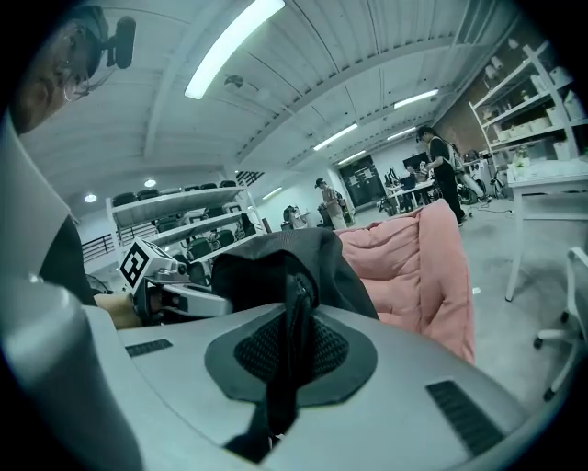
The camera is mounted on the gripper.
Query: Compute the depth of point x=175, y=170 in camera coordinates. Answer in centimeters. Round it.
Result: It's 204 centimeters away.
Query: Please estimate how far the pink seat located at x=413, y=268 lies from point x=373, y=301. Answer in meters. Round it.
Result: Around 0.22 meters.
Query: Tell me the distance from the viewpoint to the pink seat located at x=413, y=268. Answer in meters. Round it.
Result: Looks like 0.43 meters.
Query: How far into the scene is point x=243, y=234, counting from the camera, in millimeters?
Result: The camera is 2182 millimeters from point x=243, y=234.
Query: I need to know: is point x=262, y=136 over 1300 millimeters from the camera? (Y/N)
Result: Y
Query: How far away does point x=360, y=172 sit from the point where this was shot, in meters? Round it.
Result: That's 5.27 meters.
